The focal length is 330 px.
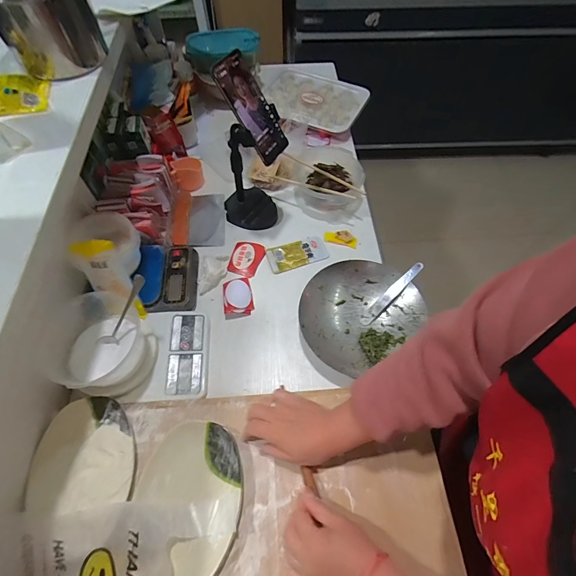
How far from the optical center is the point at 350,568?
1.215ft

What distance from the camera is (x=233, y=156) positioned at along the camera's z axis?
2.072 ft

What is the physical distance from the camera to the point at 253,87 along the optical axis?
0.521 m

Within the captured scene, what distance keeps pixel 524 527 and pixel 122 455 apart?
480 mm

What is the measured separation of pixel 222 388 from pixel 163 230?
34.9cm

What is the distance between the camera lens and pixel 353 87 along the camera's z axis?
0.923m

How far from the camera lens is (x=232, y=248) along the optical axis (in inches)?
28.10

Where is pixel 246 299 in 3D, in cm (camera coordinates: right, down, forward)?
(-8.0, 2.2, 63.9)

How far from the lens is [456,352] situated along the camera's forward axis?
326 millimetres

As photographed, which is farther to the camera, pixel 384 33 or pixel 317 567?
pixel 384 33

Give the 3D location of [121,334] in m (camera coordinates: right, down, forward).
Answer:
(-0.276, 0.077, 0.553)

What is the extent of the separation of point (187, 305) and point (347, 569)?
45.0 centimetres

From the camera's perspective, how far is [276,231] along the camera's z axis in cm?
73.3

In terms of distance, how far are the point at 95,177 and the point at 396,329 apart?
25.99 inches

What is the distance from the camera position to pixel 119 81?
802 mm

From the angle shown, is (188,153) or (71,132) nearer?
(71,132)

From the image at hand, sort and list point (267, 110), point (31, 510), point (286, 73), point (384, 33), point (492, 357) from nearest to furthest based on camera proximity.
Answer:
1. point (492, 357)
2. point (31, 510)
3. point (267, 110)
4. point (286, 73)
5. point (384, 33)

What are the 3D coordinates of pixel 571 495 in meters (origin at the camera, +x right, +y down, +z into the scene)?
(0.168, 0.123, 0.198)

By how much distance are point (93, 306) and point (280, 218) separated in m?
0.405

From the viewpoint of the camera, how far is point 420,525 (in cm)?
45.9

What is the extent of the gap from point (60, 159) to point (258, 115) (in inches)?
11.43

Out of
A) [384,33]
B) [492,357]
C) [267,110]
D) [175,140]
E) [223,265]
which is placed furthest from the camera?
[384,33]

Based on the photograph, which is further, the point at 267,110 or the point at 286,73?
the point at 286,73
